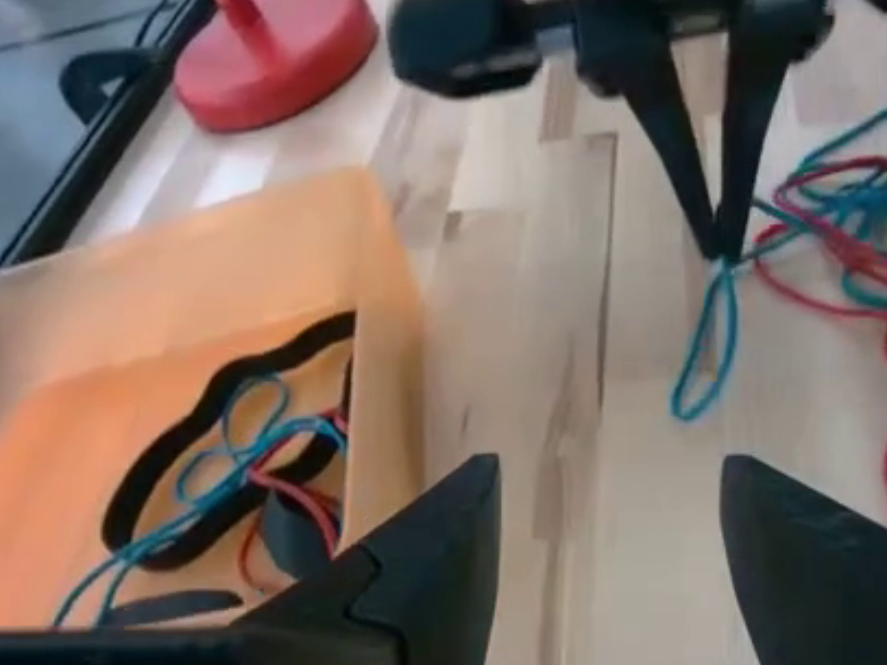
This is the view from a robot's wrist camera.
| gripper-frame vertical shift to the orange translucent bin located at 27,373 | 7.4 centimetres down. |
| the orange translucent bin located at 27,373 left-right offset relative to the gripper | 28.1 centimetres left. |
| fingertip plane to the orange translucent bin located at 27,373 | 24.0 centimetres. |
